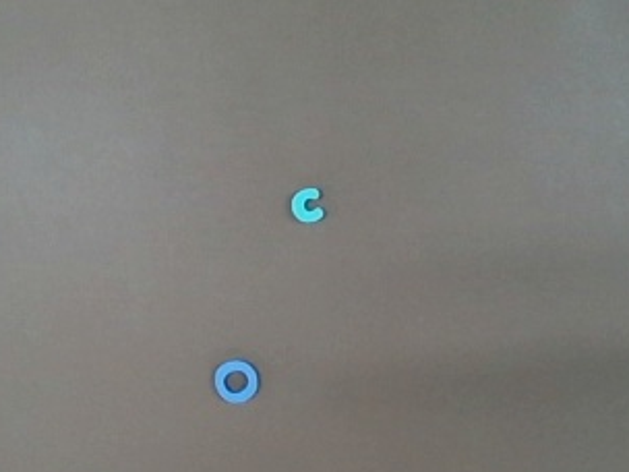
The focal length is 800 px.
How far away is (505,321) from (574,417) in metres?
0.09

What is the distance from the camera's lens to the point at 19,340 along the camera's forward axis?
597 millimetres

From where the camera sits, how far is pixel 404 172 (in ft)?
2.00

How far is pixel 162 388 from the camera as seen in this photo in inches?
23.81

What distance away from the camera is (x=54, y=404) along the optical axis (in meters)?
0.60

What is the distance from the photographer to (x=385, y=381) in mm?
614

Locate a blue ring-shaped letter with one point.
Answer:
(236, 386)

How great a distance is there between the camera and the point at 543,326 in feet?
2.03

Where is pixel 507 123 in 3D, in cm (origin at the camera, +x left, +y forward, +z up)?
(-13.9, 61.1, 8.1)

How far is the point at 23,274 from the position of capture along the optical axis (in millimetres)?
595

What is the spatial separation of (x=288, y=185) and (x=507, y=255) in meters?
0.17

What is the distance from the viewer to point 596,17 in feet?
2.01

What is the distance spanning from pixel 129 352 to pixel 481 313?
0.27m

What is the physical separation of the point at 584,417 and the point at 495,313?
10.6cm

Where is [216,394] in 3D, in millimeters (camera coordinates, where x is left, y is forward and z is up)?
(76, 607, -122)
